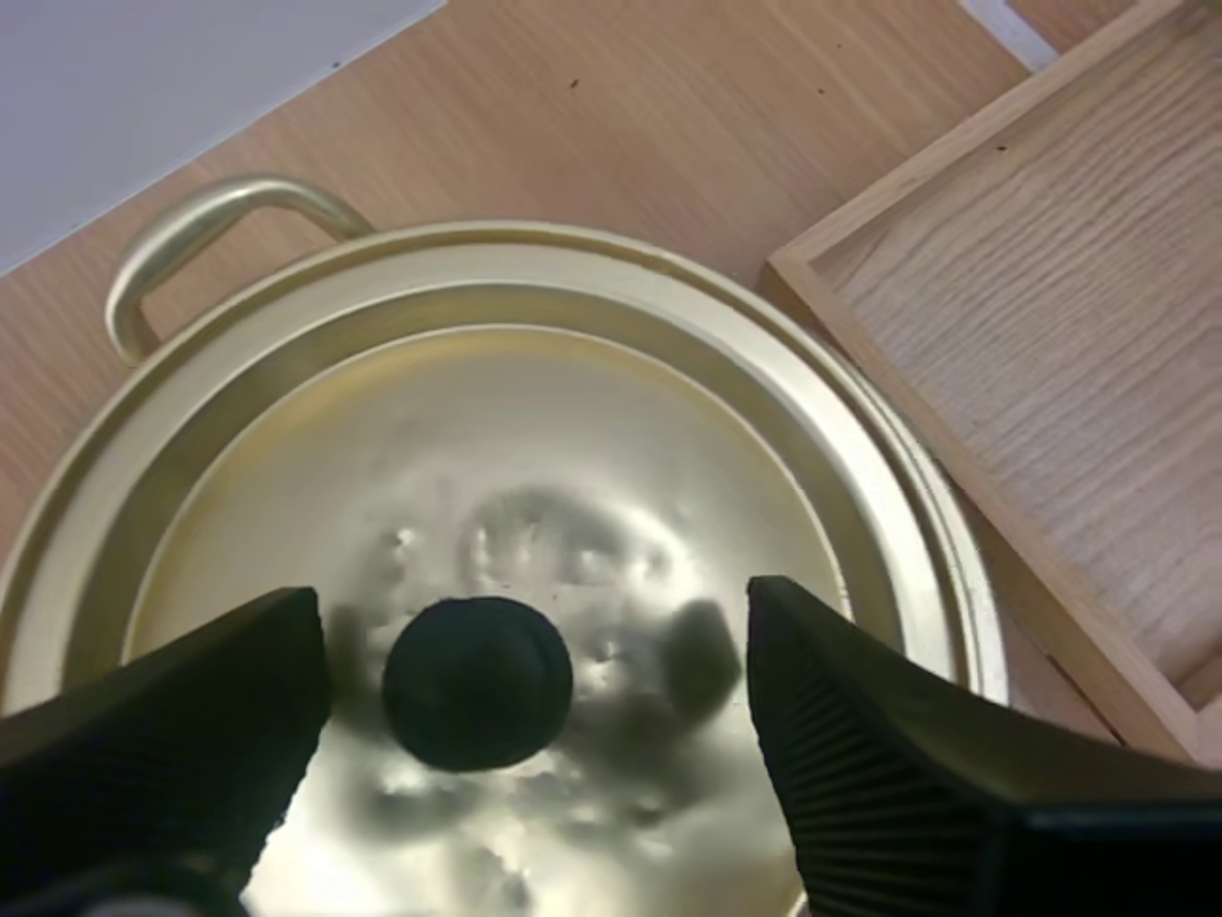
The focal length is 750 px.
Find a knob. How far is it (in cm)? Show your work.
Location: (476, 684)
Endpoints: (476, 598), (476, 770)
Apparent size = 770 - 598 = 172 px
Physical size ~ 2.7 cm
Depth = focal length * physical size / apparent size = 750 * 2.7 / 172 = 11.8 cm
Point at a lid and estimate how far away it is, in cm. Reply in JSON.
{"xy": [571, 419], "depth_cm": 14.4}
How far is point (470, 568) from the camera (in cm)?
13.1
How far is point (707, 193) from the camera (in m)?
0.23
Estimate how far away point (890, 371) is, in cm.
19.5
